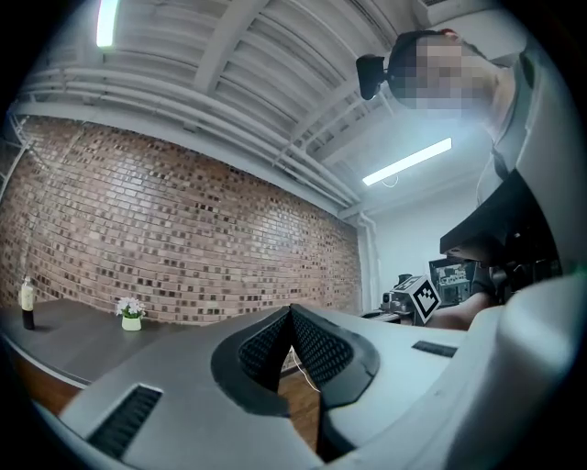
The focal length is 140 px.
(1) Which one is farther, camera-wise: point (253, 156) or point (363, 224)?
Solution: Point (363, 224).
(2) Which one is farther, camera-wise: point (334, 229) or point (272, 268)?
Solution: Point (334, 229).
(3) Which one is farther, camera-wise: point (325, 119) or point (184, 189)?
Solution: Point (325, 119).
